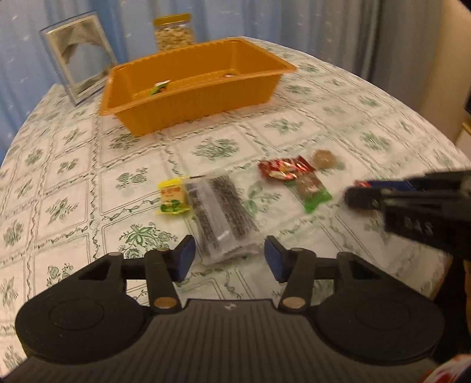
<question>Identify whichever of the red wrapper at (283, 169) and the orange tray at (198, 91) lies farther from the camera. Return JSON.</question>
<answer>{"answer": "orange tray"}</answer>
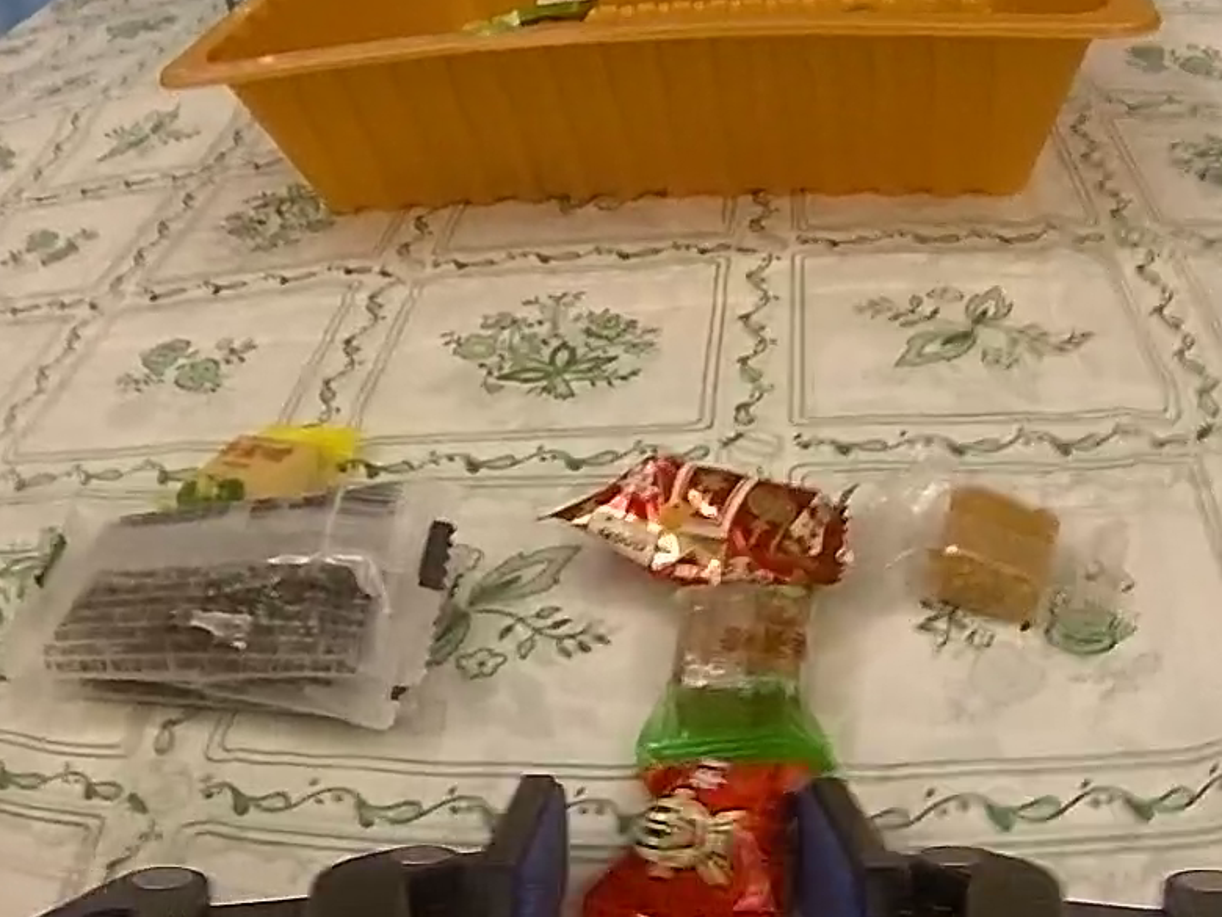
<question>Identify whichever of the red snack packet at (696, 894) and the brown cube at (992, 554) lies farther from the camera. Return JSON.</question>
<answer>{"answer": "brown cube"}</answer>
